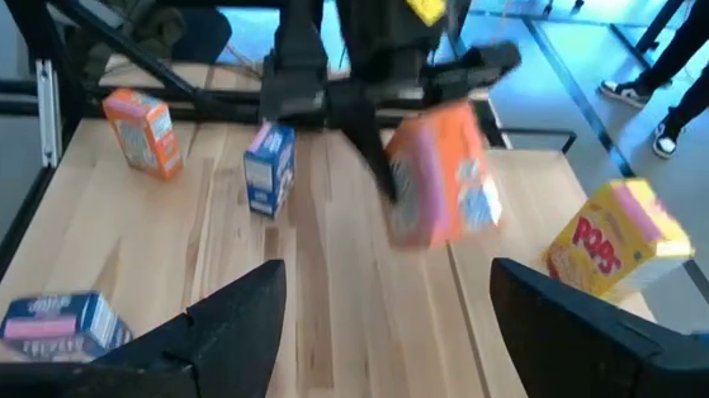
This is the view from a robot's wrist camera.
### Checking: how far is pixel (661, 96) from my camera right now? In centimetres, please. Digits only.
258

### Checking: how far is pixel (265, 325) from my camera right now? In centimetres, please. Digits only.
9

### Checking: how far is pixel (282, 393) from my camera right now? In centimetres, please. Digits only.
46

### Checking: how far is pixel (242, 104) from my camera right now? In centimetres, please. Digits only.
75

### Checking: how far is pixel (127, 303) from my camera right now? In centimetres, please. Digits only.
50

### Checking: how far is pixel (529, 80) from my camera right now? In centimetres, please. Digits only.
248

### depth from camera for pixel (663, 285)
In centimetres, please. Digits only.
167

### what is distance between pixel (127, 303) and pixel (265, 325)
In centimetres, please. Digits only.
50

